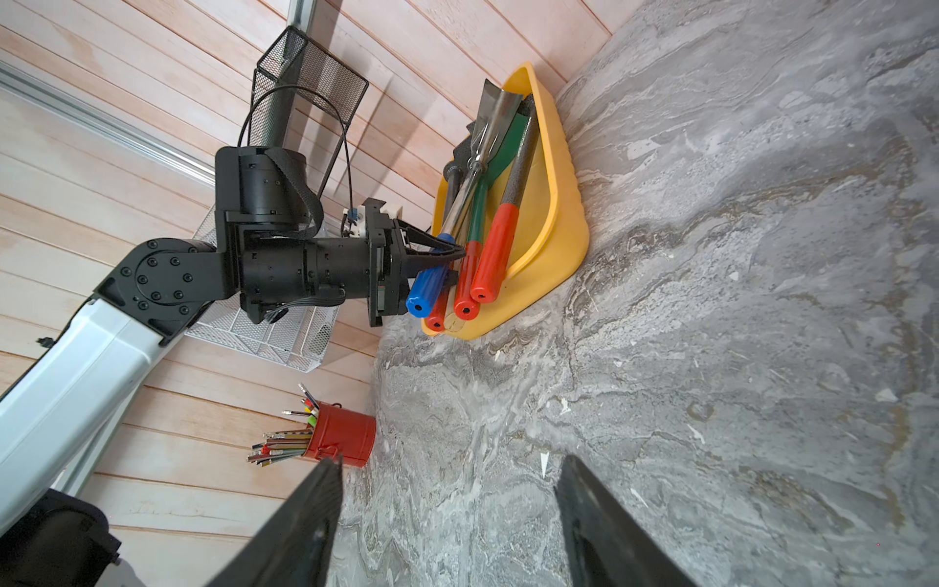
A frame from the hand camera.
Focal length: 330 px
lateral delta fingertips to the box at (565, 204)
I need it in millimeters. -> 105 millimeters to the right
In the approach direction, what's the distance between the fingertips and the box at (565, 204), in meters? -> 0.249 meters
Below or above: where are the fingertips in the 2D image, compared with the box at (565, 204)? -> below
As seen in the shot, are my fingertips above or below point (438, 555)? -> above
